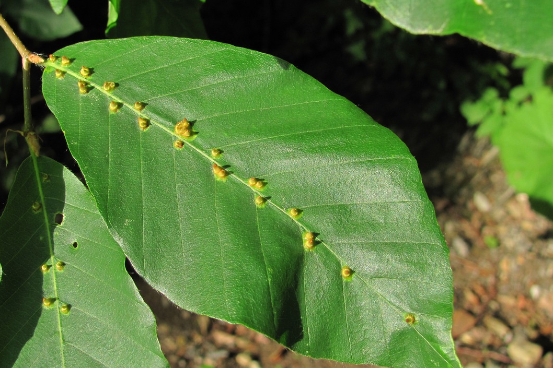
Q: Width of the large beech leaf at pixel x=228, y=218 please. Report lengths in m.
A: 0.050 m.
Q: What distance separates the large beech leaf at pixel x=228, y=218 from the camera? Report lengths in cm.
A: 14.0 cm.
